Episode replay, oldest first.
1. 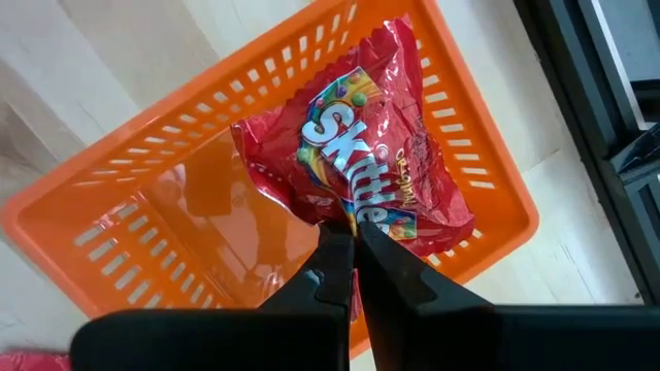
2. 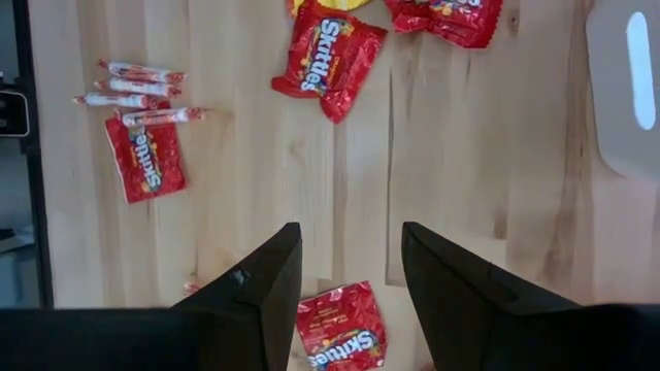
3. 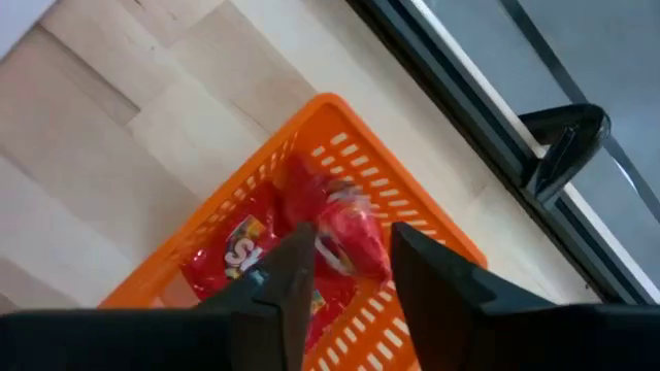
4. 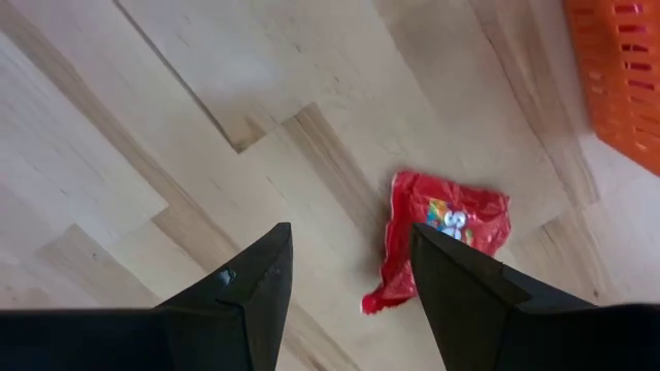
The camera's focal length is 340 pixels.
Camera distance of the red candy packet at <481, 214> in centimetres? 17.0 cm
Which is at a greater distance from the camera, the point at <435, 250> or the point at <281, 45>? The point at <281, 45>
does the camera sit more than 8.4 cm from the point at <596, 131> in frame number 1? Yes
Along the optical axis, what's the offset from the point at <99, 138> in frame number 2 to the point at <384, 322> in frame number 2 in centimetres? -5.4 cm
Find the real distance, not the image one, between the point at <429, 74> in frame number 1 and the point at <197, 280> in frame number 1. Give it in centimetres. 14.1 cm
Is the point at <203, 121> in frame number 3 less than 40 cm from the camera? Yes
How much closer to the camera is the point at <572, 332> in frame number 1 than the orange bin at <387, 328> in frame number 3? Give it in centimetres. 13.1 cm
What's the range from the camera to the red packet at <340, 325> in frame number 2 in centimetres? 27.7 cm
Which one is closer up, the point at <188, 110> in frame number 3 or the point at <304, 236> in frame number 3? The point at <304, 236> in frame number 3
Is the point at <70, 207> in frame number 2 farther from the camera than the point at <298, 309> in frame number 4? Yes
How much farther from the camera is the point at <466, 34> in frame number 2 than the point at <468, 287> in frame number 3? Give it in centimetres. 15.5 cm
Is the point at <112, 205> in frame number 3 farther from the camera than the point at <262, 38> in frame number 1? Yes
